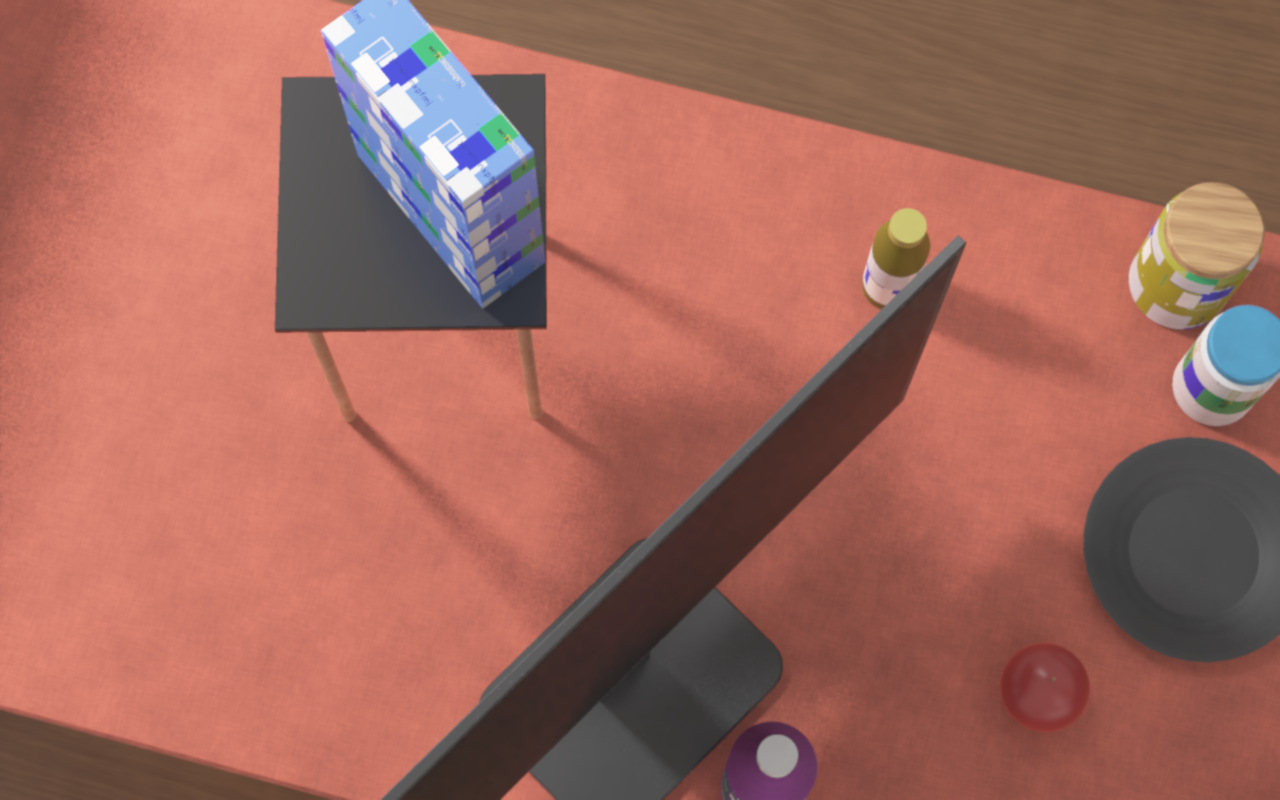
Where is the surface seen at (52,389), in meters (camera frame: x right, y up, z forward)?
(-0.509, 0.009, 2.064)

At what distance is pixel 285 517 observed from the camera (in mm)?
2033

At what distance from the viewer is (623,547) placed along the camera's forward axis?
2.03 metres

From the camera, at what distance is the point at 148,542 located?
6.650 feet

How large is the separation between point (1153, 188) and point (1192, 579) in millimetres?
1085

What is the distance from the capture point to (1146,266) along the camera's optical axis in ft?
6.63

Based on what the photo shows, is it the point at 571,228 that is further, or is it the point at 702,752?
the point at 571,228

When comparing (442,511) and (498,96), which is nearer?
(498,96)

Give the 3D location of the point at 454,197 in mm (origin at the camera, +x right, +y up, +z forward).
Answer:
(-121, 133, 1558)

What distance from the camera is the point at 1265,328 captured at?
1.94 m

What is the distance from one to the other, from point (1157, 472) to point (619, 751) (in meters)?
0.52

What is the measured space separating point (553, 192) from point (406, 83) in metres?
0.55

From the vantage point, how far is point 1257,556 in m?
2.02

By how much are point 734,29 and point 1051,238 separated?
1.04 meters

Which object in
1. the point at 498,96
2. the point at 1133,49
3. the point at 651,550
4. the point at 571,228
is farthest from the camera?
the point at 1133,49

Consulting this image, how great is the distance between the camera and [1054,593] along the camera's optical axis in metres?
2.02

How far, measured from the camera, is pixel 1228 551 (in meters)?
2.02

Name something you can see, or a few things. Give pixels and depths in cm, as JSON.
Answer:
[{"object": "box", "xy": [438, 145], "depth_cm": 155.7}, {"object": "bottle", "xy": [895, 256], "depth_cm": 197.1}]
